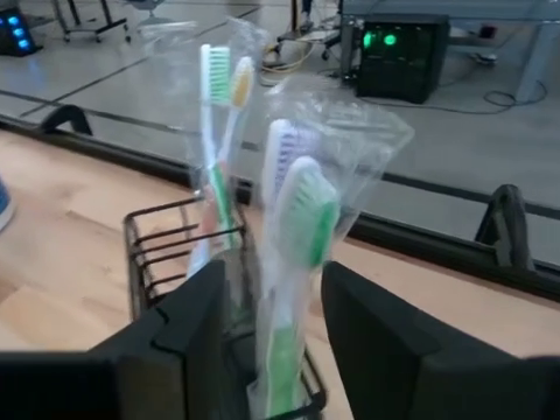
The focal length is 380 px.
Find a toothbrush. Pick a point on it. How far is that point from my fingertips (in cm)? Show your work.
Where the fingertips would meet: pixel (275, 275), depth ≈ 10.9 cm
Toothbrush: pixel (242, 82), depth ≈ 21.4 cm
Ahead = object depth - fingertip depth = 21.4 - 10.9 = 10.5 cm
Right of the fingertips ≈ -0.8 cm
Down from the fingertips ≈ -9.1 cm
Straight-line distance = √(ahead² + right² + down²) = √(10.5² + (-0.8)² + (-9.1)²) = 13.9 cm
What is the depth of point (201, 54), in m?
0.201
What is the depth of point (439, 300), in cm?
29.5
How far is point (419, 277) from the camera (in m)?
0.316
